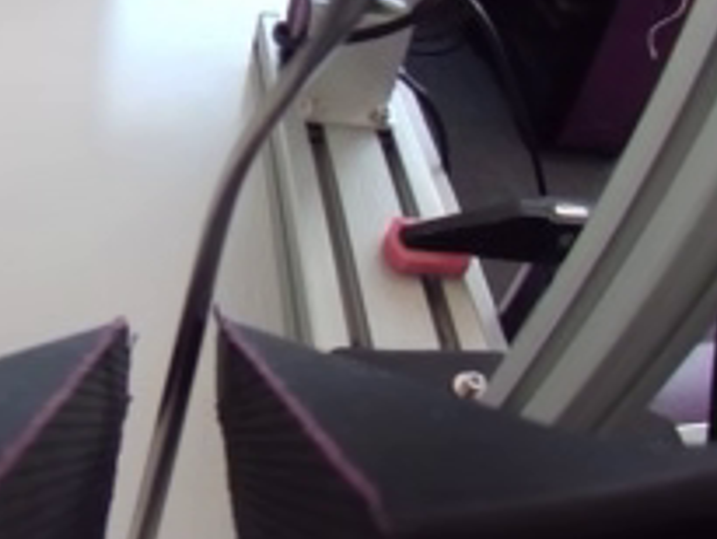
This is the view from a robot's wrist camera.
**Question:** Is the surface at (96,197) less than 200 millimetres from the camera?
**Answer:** No

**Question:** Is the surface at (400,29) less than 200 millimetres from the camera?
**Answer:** No

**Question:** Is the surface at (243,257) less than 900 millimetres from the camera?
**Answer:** Yes

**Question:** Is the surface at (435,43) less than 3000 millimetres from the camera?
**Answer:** Yes

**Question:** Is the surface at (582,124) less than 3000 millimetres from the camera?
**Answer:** Yes

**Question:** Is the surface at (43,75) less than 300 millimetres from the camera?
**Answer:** No

